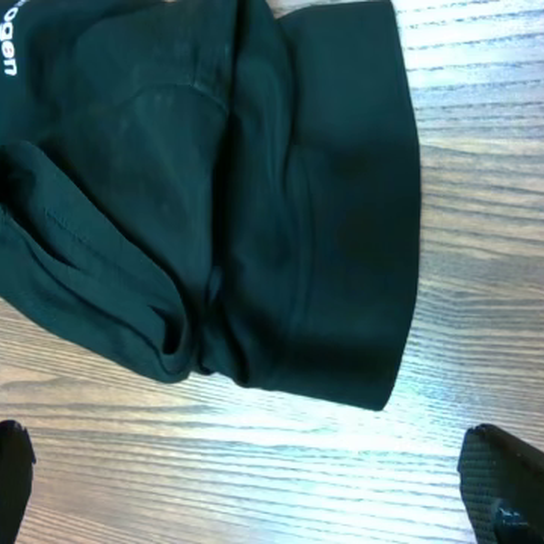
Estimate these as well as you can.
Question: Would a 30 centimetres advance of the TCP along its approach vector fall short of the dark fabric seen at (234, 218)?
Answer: no

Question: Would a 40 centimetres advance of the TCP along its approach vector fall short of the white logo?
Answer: no

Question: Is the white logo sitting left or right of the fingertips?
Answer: left

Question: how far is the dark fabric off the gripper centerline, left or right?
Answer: 0.6 centimetres left

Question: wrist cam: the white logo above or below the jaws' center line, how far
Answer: 8.0 centimetres up

